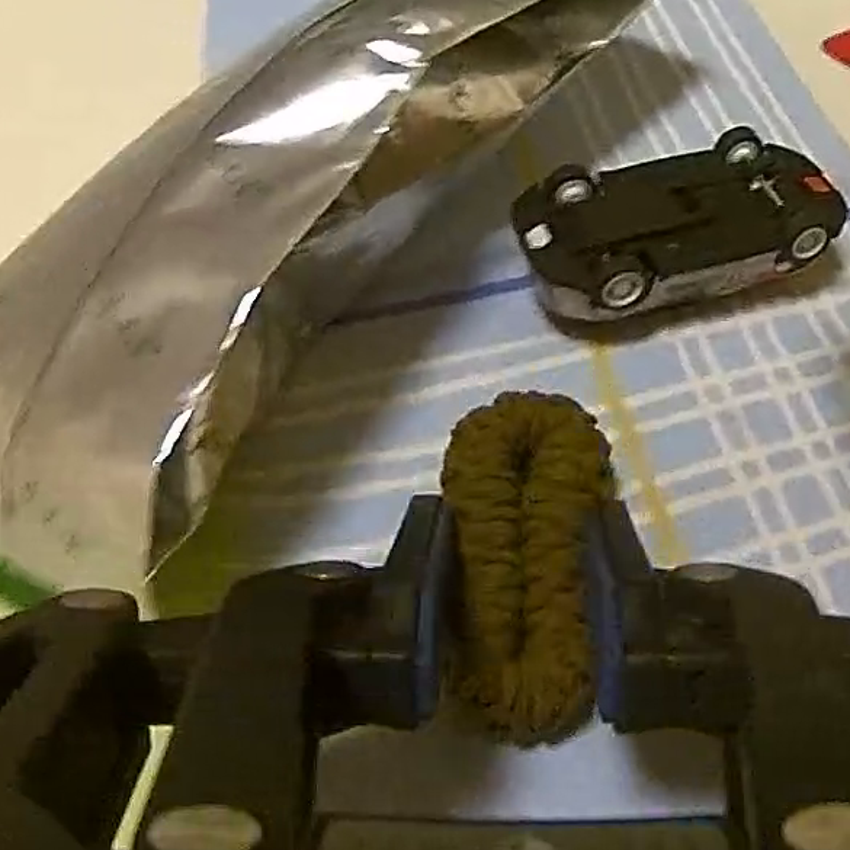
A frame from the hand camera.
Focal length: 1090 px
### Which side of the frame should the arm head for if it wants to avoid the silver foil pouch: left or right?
Right

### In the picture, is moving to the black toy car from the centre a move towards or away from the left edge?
Away from

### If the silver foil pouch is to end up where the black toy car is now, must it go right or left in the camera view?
Right

